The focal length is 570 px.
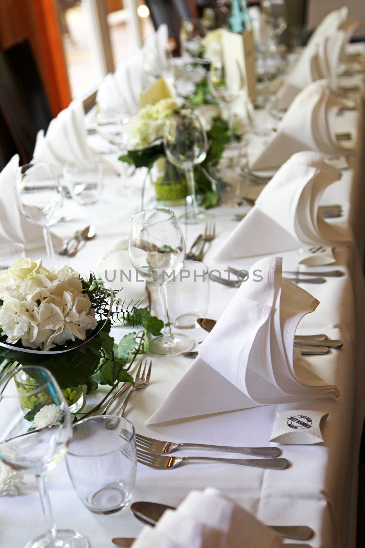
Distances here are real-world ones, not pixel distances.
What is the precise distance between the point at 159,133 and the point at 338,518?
1.15 m

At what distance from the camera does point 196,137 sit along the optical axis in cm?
153

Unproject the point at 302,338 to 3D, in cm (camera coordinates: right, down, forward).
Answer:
(23, 12, 108)

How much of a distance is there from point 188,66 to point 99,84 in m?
0.64

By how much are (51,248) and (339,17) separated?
106 inches

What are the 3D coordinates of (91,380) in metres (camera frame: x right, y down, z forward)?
(-0.16, 0.18, 0.99)

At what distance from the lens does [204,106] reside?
7.71 ft

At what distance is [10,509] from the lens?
2.60 ft

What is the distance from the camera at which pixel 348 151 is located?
203 cm

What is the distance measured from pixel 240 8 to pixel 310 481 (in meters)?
3.17

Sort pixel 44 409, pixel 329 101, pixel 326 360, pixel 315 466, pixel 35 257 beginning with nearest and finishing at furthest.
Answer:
pixel 44 409, pixel 315 466, pixel 326 360, pixel 35 257, pixel 329 101

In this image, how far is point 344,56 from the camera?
348 cm

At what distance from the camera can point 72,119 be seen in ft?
6.44

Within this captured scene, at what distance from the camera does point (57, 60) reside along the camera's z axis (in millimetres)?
4500

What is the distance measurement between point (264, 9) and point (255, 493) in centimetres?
355

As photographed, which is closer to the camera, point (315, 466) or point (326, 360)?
point (315, 466)

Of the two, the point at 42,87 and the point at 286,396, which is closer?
the point at 286,396

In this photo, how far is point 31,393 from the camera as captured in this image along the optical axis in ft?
2.09

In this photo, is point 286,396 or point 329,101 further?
point 329,101

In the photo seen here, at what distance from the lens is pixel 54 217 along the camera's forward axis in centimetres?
140

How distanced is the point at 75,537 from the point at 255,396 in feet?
1.12

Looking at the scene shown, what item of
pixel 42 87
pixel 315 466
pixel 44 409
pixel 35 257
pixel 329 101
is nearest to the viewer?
pixel 44 409

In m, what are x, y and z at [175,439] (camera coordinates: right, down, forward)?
(-0.01, 0.26, 0.88)
